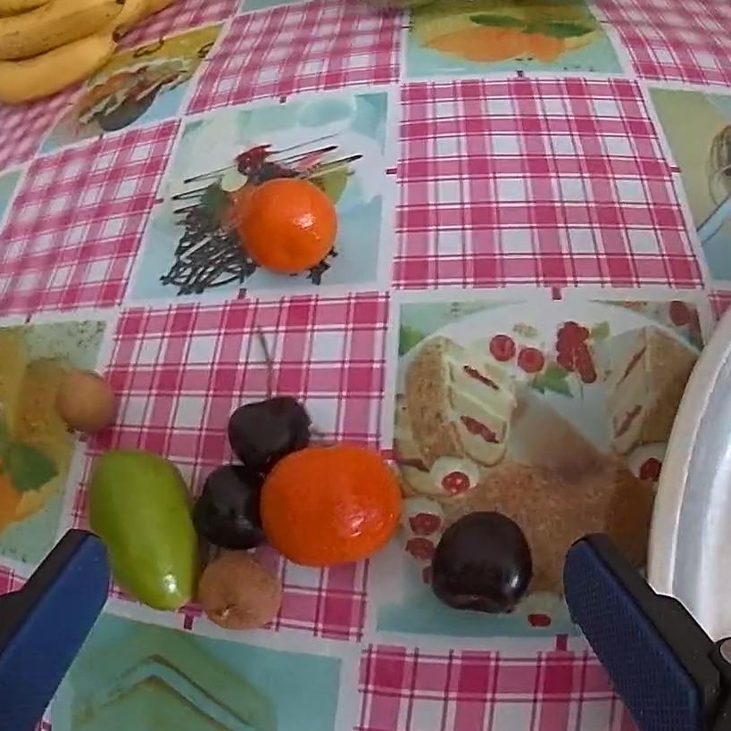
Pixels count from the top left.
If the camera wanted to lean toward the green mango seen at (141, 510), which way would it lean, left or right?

left

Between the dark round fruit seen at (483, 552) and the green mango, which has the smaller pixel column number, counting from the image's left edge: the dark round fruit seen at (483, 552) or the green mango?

the green mango

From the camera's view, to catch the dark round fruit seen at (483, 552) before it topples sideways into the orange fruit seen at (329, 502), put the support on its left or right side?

left

